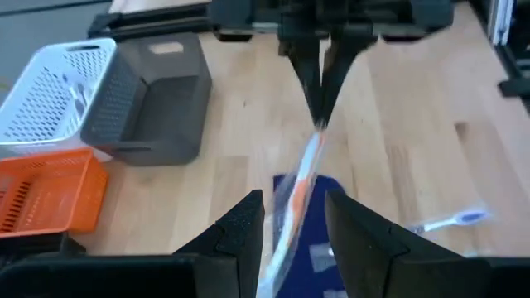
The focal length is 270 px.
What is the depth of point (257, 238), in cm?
8.4
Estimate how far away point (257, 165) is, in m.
0.37
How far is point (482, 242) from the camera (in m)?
0.28
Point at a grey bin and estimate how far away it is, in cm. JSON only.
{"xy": [168, 143], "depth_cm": 33.1}
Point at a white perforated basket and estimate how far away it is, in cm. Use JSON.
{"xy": [46, 106], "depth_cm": 44.3}
